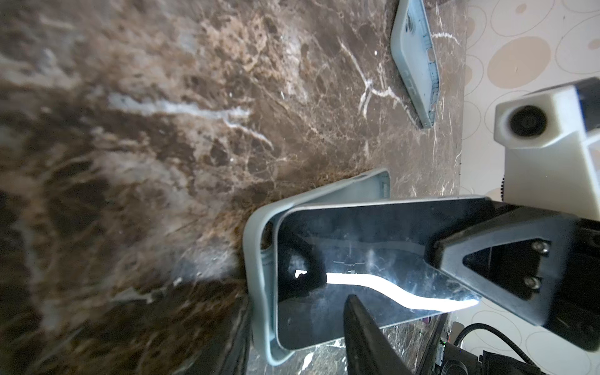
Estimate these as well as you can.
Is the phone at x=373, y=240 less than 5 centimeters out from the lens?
no
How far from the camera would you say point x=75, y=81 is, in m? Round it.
0.06
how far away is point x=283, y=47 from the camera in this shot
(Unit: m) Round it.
0.11
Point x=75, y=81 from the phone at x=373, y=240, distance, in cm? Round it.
13
